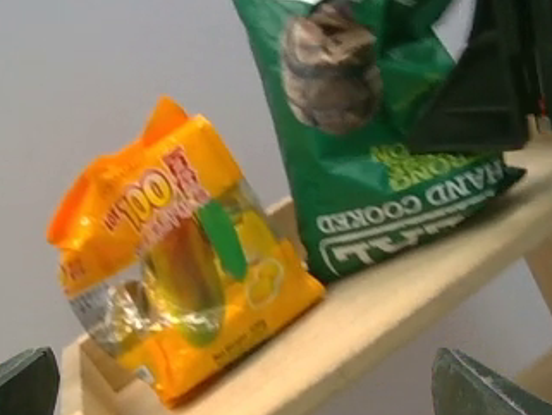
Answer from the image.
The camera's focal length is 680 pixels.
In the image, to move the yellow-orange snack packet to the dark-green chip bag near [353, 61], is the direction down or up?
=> up
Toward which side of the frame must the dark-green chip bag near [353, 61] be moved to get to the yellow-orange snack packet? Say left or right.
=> left
